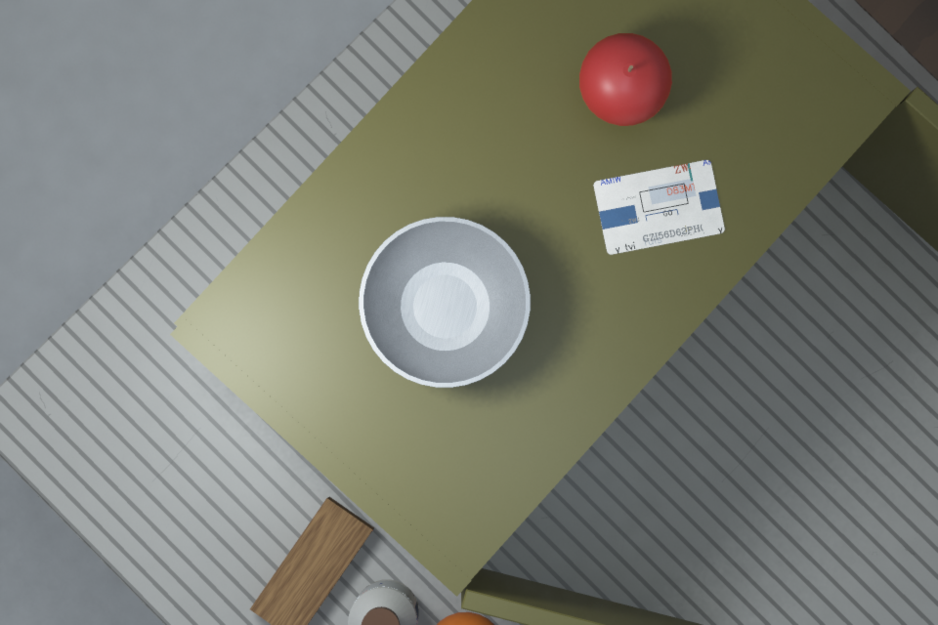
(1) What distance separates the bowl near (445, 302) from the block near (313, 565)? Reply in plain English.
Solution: roughly 0.32 m
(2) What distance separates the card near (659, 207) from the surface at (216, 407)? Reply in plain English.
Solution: roughly 0.45 m
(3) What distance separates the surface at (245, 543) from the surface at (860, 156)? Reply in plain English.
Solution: roughly 0.61 m
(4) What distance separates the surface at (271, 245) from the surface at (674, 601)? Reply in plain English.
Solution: roughly 0.49 m
